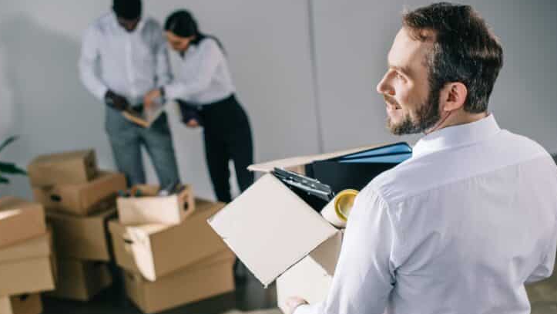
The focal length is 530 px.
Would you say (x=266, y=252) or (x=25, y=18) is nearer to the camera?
(x=266, y=252)

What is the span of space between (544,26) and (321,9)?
180cm

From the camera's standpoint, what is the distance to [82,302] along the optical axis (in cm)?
265

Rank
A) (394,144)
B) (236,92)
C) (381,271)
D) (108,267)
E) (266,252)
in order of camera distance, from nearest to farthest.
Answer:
(381,271) < (266,252) < (394,144) < (108,267) < (236,92)

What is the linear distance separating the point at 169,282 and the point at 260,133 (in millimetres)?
1601

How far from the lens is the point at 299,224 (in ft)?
3.78

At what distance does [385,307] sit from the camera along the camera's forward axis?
3.21 feet

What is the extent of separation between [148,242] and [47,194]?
2.49 ft

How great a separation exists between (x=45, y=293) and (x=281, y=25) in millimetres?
2243

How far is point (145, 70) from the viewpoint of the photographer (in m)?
3.06

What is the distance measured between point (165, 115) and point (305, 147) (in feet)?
3.95

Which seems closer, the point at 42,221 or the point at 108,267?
the point at 42,221

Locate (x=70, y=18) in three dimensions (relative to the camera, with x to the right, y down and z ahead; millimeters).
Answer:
(-1318, -878, 3366)

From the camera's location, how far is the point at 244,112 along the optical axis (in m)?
3.08

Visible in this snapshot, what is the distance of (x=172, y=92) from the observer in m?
2.97

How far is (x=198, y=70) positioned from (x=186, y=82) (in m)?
0.11

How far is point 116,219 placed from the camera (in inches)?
101

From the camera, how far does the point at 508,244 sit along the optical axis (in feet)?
2.96

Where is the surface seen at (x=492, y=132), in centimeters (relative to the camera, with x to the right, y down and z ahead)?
(37, -4, 94)

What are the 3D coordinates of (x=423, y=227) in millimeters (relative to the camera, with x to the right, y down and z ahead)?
(230, 111, 848)

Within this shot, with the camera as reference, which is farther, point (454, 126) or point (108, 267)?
point (108, 267)

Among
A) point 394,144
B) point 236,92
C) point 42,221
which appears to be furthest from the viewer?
point 236,92

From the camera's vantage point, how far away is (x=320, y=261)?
1221 millimetres
